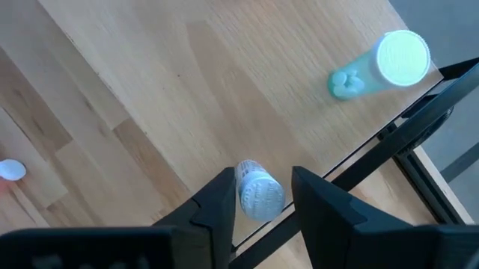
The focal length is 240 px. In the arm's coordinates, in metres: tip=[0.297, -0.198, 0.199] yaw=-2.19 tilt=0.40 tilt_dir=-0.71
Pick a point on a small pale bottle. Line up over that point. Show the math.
Small pale bottle: at (261, 201)
Where the gripper would land: (268, 176)
Offset right in the image ≈ -0.005 m
Offset up in the image ≈ -0.008 m
Image right, in the arm's axes = (cos(yaw), sin(yaw)) = (cos(-2.19), sin(-2.19)) = (-0.580, -0.814)
Image up, in the arm's axes = (-sin(yaw), cos(yaw)) = (0.814, -0.580)
Move = offset right · image right + offset up · image up = -0.005 · (-0.580, -0.814) + (-0.008) · (0.814, -0.580) = (-0.004, 0.009) m
Goal = tip + move = (0.297, -0.198) + (-0.004, 0.009) = (0.293, -0.189) m
Length of the move = √((-0.004)² + 0.009²) = 0.010 m
Lined up before the move (within 0.02 m)? 0.010 < 0.02, so yes
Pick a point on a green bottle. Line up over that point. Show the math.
Green bottle: at (382, 68)
Where the gripper would land: (268, 176)
Offset right in the image ≈ 0.052 m
Offset up in the image ≈ 0.049 m
Image right, in the arm's axes = (cos(yaw), sin(yaw)) = (cos(-2.19), sin(-2.19)) = (-0.580, -0.814)
Image up, in the arm's axes = (-sin(yaw), cos(yaw)) = (0.814, -0.580)
Move = offset right · image right + offset up · image up = 0.052 · (-0.580, -0.814) + 0.049 · (0.814, -0.580) = (0.010, -0.071) m
Goal = tip + move = (0.297, -0.198) + (0.010, -0.071) = (0.307, -0.269) m
Length of the move = √(0.010² + (-0.071)²) = 0.072 m
Lined up before the move (within 0.02 m)? 0.072 ≥ 0.02, so no
